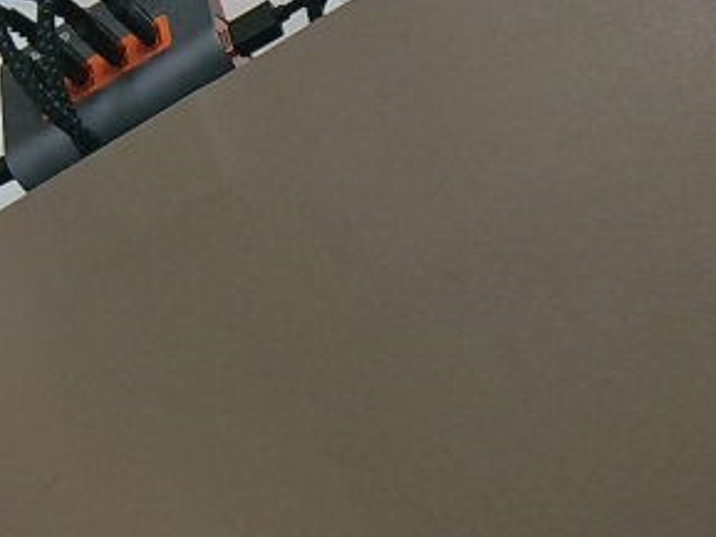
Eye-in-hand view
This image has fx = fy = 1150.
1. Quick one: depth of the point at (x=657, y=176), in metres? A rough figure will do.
0.27m
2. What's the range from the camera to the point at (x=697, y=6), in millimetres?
275mm
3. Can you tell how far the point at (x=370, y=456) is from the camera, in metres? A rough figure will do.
0.28m
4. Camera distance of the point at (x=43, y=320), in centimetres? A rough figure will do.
32cm
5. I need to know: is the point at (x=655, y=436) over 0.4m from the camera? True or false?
false
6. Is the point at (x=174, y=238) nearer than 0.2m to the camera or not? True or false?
false
